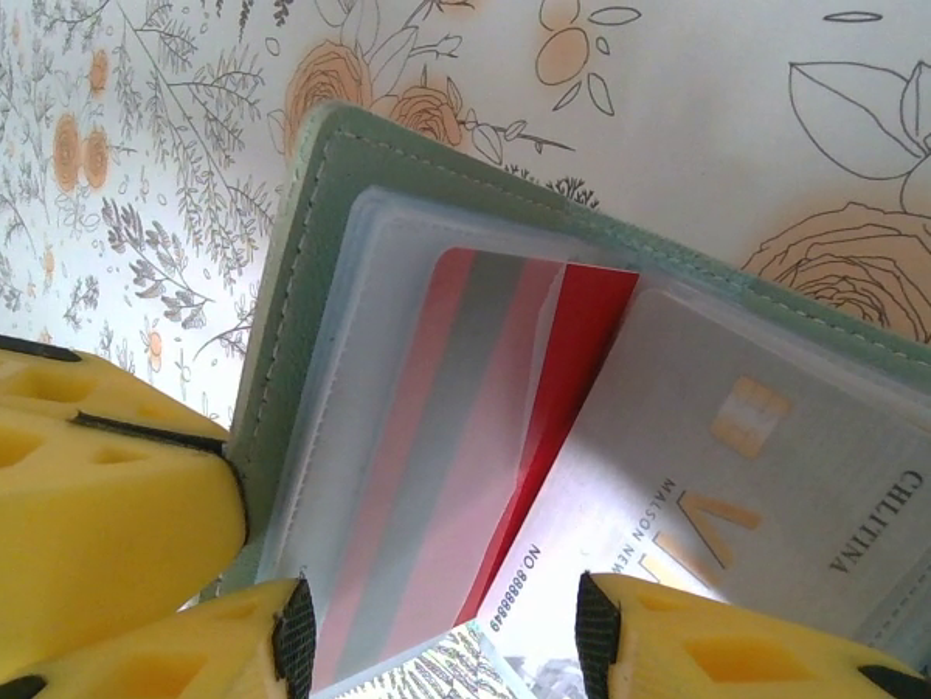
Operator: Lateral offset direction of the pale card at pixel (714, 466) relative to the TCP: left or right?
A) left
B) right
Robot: B)
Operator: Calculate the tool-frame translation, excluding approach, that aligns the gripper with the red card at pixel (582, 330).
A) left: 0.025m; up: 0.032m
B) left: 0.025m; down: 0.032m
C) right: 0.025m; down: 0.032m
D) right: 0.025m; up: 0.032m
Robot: D)
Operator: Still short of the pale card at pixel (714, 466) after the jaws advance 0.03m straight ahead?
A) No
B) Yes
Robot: A)
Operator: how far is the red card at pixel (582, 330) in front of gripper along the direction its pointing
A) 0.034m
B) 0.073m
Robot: A)
